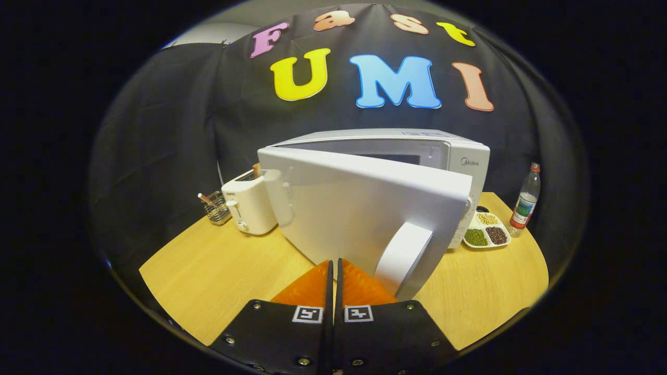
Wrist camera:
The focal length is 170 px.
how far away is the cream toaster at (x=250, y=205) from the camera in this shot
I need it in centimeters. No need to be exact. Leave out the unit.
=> 36
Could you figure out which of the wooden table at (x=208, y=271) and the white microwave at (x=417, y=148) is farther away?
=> wooden table
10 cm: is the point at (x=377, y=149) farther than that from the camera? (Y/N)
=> Y
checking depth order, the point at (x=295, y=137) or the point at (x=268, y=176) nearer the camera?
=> point at (x=268, y=176)
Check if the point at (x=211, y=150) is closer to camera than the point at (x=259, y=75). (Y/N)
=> N
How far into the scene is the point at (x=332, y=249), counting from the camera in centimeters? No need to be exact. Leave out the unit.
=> 20
